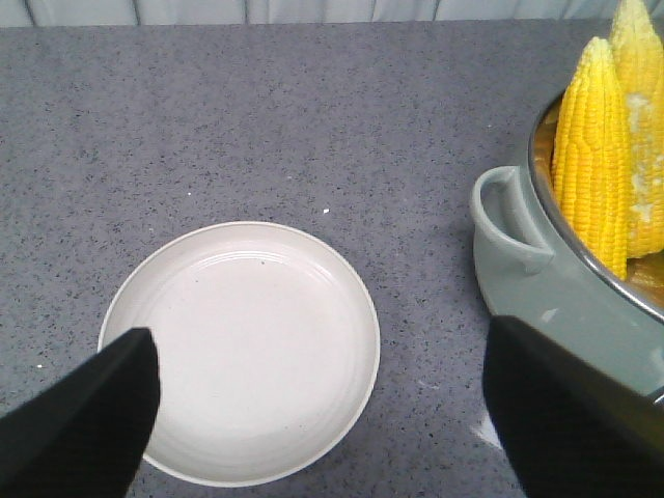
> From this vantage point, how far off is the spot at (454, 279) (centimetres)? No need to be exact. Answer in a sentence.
In camera coordinates, the spot at (454, 279) has a depth of 43 cm.
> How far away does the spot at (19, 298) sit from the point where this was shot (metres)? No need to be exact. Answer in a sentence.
The camera is separated from the spot at (19, 298) by 0.40 m.
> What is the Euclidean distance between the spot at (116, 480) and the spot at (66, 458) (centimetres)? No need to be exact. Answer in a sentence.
The vector from the spot at (116, 480) to the spot at (66, 458) has a length of 2 cm.
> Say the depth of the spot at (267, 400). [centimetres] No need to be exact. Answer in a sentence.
The range from the camera to the spot at (267, 400) is 35 cm.
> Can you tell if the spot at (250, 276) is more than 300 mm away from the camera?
Yes.
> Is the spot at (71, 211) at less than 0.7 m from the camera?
Yes.
